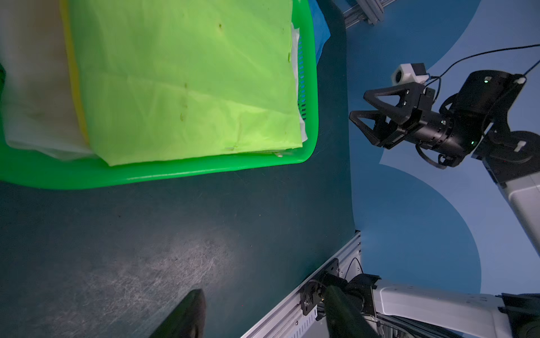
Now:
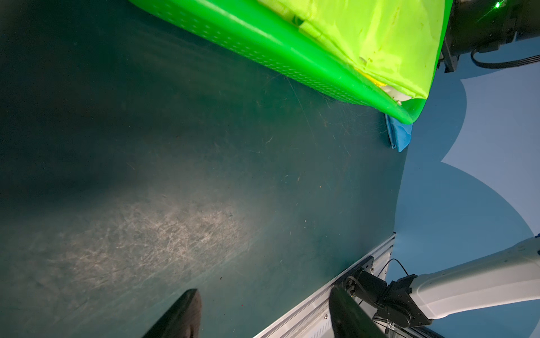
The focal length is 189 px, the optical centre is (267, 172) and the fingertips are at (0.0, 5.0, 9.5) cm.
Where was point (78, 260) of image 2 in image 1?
[54, 320]
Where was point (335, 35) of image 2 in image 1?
[194, 152]
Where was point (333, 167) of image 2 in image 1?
[270, 196]
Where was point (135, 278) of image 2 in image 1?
[101, 324]
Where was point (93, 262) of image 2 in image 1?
[66, 319]
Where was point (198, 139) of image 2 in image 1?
[137, 213]
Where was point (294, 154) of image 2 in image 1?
[226, 198]
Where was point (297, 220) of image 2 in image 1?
[243, 247]
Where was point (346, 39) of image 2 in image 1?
[206, 148]
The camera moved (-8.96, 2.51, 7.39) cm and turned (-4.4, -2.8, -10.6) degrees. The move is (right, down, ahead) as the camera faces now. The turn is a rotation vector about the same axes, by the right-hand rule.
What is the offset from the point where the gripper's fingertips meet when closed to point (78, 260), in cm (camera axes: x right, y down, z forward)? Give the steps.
In image 1: (54, 320)
Lens distortion: small
Without the rotation = (54, 320) rotated by (4.4, 2.8, 10.6) degrees = (63, 255)
Disparity in x = 63 − 78 = -15 px
Pixels from centre = 63 − 267 = -204 px
Depth = (focal length × move right − pixels from centre × move ahead) ÷ disparity = (189 × (-8.96) − (-204) × 7.39) ÷ (-15) = (-1693.44 − (-1507.56)) ÷ (-15) = -185.88 ÷ (-15) = 12.4 cm
Right of the camera ≈ -12.5 cm
Down from the camera ≈ 5.4 cm
Offset = (right, down, depth) − fingertips = (-12.5, 5.4, 12.4) − (0.0, 5.0, 9.5) = (-12.5, 0.4, 2.9) cm
Between the fingers? no
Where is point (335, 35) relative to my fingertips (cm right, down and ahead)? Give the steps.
In image 1: (194, 152)
Lens distortion: small
Without the rotation = (194, 152) rotated by (4.4, 2.8, 10.6) degrees = (210, 125)
Disparity in x = 210 − 335 = -125 px
Pixels from centre = 210 − 267 = -57 px
Depth = (focal length × move right − pixels from centre × move ahead) ÷ disparity = (189 × (-8.96) − (-57) × 7.39) ÷ (-125) = (-1693.44 − (-421.23)) ÷ (-125) = -1272.21 ÷ (-125) = 10.2 cm
Right of the camera ≈ 3.7 cm
Down from the camera ≈ -6.9 cm
Offset = (right, down, depth) − fingertips = (3.7, -6.9, 10.2) − (0.0, 5.0, 9.5) = (3.7, -11.9, 0.7) cm
Between the fingers? no
